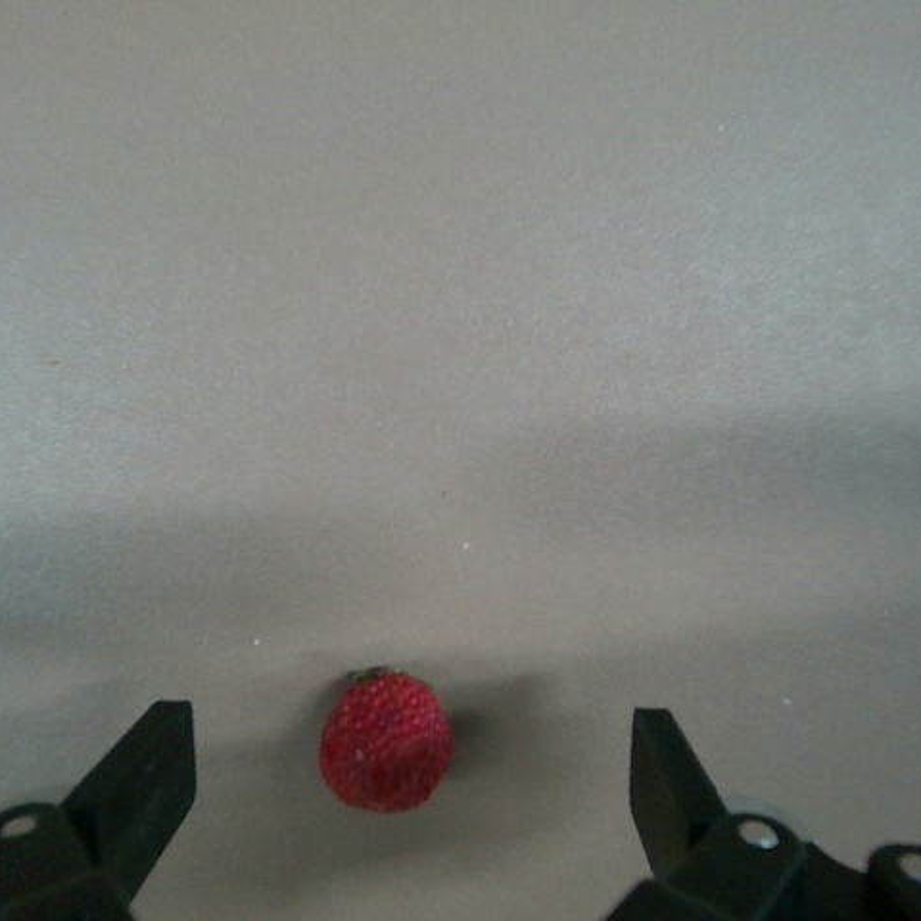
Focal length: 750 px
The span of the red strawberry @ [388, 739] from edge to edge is 2.9 cm.
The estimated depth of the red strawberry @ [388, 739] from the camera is 16.9 cm.
